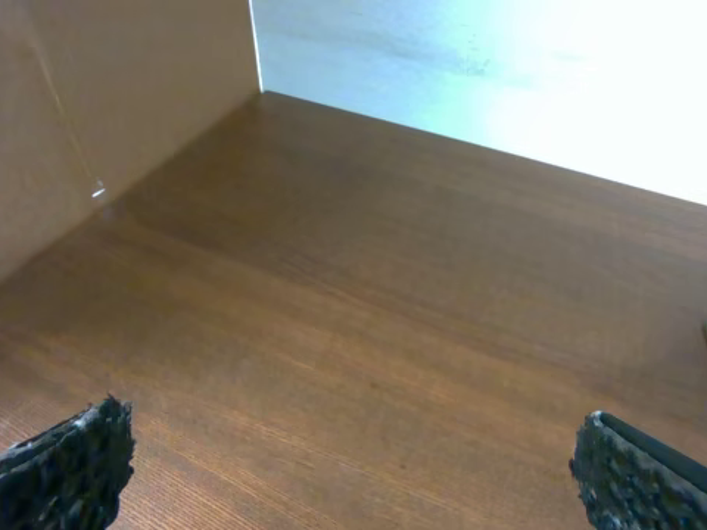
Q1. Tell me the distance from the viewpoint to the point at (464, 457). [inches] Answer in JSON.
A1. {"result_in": 16.7}

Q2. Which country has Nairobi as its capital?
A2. Nairobi is the capital of Kenya.

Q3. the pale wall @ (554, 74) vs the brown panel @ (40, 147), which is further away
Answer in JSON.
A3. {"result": "pale wall"}

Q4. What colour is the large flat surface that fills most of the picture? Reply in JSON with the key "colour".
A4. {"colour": "brown"}

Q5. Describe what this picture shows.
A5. A mostly bare wooden surface with an upright panel on the left and a bright, pale area behind it, with two dark, rough-textured gripper fingers at the lower corners.

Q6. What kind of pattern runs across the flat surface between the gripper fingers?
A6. Streaky wood grain

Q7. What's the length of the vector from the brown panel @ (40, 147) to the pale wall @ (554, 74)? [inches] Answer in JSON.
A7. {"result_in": 26.9}

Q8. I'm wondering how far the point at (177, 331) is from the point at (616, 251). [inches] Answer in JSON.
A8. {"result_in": 22.1}

